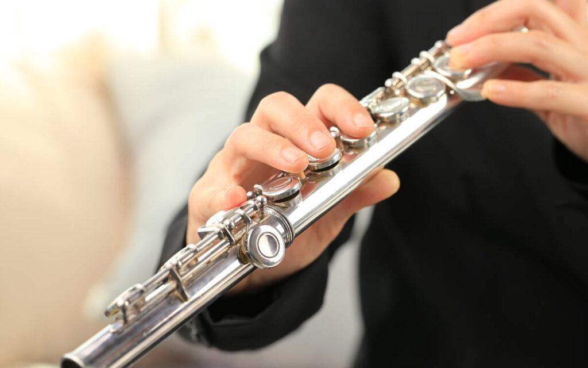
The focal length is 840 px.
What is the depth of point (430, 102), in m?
0.45
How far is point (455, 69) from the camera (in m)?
0.47
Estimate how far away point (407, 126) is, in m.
0.43
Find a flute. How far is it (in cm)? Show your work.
Position in the image: (279, 210)
Opposite edges: (61, 365), (506, 65)
Size in the image = sqrt((506 - 61)^2 + (365 - 65)^2) = 537 px
Real size: about 24.4 cm
Depth = focal length * real size / size in the image = 840 * 24.4 / 537 = 38.2 cm
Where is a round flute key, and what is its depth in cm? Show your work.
Position in the image: (265, 246)
Opposite edges: (257, 226), (272, 267)
Size in the image = sqrt((272 - 257)^2 + (267 - 226)^2) = 44 px
Real size: about 1.9 cm
Depth = focal length * real size / size in the image = 840 * 1.9 / 44 = 36.3 cm
